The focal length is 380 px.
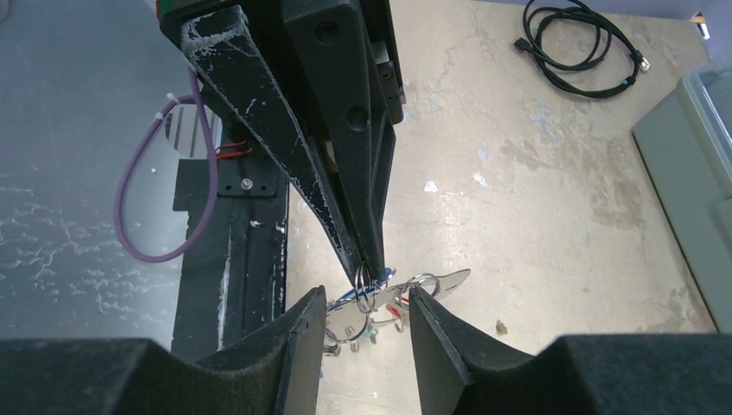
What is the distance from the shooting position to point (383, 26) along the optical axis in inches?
6.04

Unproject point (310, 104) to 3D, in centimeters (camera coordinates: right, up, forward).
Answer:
(-2.3, 4.0, 13.9)

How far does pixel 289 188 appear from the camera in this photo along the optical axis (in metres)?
0.46

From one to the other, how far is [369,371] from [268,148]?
329 millimetres

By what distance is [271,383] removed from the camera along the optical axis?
0.239 feet

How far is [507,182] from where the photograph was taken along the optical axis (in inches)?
19.84

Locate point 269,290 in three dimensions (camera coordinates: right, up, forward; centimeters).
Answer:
(-11.4, -8.6, 41.5)

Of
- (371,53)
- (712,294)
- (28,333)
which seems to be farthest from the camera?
(712,294)

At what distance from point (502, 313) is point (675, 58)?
1.837 feet

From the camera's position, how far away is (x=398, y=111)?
0.610 feet

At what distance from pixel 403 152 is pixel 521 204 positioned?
17.1 centimetres

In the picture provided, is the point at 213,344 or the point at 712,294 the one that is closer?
the point at 213,344

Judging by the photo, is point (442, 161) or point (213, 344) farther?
point (442, 161)

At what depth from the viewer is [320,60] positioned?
0.382 ft

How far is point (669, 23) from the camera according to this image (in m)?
0.66

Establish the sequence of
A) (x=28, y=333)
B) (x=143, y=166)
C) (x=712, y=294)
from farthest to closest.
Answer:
(x=712, y=294)
(x=143, y=166)
(x=28, y=333)

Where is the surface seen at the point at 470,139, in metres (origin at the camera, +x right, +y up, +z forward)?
(0.135, 0.101, 0.519)

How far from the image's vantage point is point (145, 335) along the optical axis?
380mm

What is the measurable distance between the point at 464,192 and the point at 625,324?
0.839ft

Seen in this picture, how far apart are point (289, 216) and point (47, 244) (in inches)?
10.04

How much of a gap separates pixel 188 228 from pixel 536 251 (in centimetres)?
42.1

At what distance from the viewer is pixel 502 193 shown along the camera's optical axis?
498 mm
